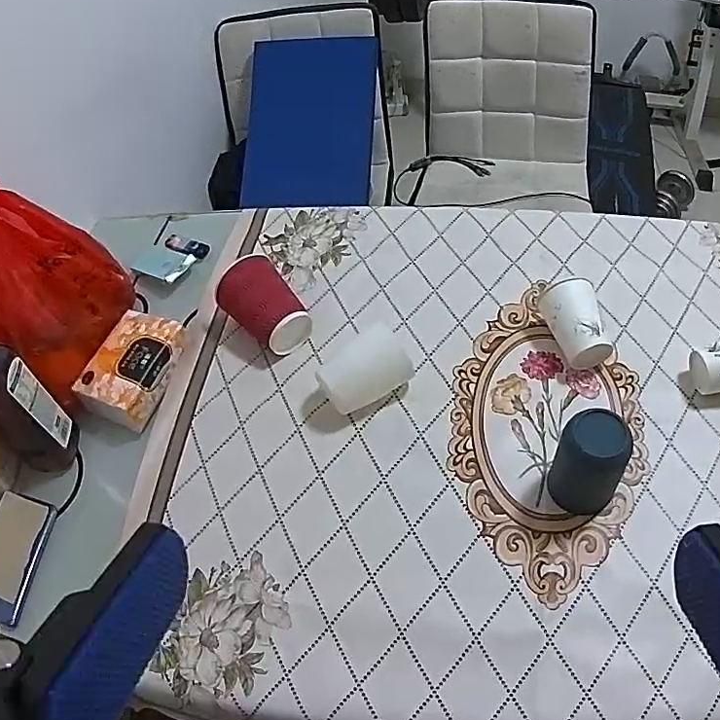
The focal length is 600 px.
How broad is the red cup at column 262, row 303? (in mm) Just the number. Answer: 80
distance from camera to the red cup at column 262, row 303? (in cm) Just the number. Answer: 69.4
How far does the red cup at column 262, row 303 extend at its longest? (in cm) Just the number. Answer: 13.1
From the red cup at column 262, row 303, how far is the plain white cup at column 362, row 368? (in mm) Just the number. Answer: 158
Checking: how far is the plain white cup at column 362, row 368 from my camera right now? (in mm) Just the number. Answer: 639
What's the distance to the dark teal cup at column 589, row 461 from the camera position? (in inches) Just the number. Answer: 20.1
